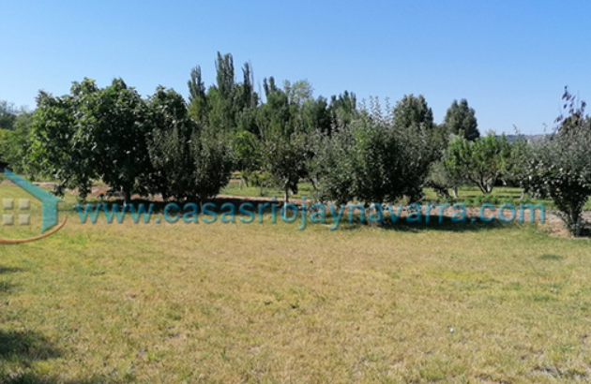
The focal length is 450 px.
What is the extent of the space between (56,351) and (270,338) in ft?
6.29

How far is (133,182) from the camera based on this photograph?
16375mm

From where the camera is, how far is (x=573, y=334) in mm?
4480

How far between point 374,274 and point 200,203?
33.1 ft

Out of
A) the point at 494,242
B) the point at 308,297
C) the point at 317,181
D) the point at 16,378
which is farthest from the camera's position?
the point at 317,181

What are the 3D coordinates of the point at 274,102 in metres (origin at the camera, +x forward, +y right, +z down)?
(41.34, -1.94, -8.24)

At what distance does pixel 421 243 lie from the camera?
10070 millimetres

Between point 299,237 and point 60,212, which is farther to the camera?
point 60,212

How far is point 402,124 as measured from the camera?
41.4 feet

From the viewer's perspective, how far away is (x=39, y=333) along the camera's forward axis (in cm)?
438

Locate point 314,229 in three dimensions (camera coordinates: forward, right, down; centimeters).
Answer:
(1205, 52, 102)

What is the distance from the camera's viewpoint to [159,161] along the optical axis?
49.5ft

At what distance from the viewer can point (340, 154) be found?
12594 mm

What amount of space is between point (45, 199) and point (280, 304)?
18587mm

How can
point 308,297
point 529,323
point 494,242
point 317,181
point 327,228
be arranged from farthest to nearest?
1. point 317,181
2. point 327,228
3. point 494,242
4. point 308,297
5. point 529,323

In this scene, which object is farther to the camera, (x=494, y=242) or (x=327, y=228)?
(x=327, y=228)

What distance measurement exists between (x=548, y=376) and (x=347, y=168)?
8881mm

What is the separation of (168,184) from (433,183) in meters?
9.03

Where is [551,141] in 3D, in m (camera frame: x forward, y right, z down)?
(10.91, 6.20, -1.22)

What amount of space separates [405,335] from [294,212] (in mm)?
10072

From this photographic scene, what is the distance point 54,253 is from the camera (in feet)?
28.0

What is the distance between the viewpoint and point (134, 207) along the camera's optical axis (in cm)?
1700

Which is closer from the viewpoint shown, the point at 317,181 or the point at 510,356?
the point at 510,356
